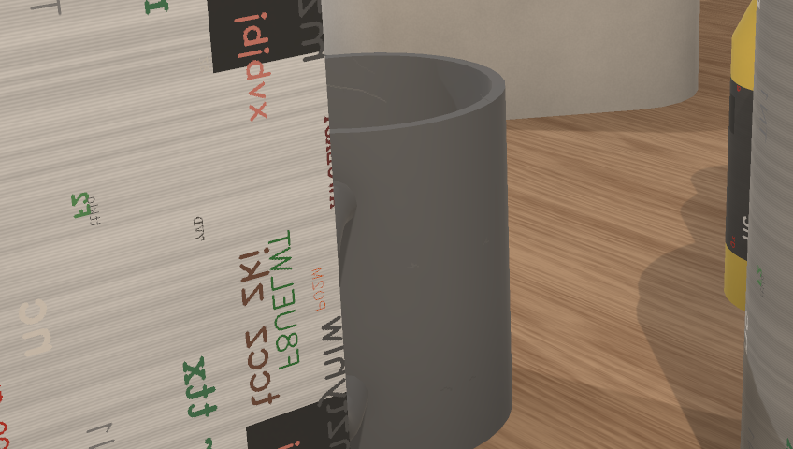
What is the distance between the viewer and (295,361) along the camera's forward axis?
20.6 centimetres

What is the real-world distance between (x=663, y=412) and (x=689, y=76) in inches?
10.90

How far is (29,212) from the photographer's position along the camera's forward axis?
17.8 cm

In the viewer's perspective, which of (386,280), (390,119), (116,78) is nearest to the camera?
(116,78)

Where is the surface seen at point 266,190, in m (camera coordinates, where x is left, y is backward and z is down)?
(0.017, -0.196, -0.004)

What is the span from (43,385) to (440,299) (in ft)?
0.506

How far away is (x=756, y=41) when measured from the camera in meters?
0.279

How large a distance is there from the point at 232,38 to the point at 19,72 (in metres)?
0.028

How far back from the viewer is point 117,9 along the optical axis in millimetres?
177

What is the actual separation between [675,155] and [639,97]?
0.061 m

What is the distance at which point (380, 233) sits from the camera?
0.320 metres

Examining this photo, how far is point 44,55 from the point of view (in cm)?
17.4

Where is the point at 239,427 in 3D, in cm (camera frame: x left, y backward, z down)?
(2.1, -20.3, 2.8)

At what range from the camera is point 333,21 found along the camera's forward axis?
59.4 cm

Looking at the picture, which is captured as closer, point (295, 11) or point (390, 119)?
point (295, 11)

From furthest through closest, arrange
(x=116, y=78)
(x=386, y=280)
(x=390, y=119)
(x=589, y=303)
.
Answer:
(x=589, y=303), (x=390, y=119), (x=386, y=280), (x=116, y=78)

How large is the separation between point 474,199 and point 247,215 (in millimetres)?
138

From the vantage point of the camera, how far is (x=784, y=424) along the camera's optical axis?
28.3 centimetres

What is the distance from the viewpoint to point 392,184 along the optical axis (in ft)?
1.038

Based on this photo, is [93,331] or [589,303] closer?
[93,331]

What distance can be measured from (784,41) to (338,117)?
141 mm

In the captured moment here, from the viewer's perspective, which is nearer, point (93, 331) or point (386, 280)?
point (93, 331)

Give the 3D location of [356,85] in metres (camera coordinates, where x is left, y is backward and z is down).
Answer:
(0.010, -0.375, -0.035)
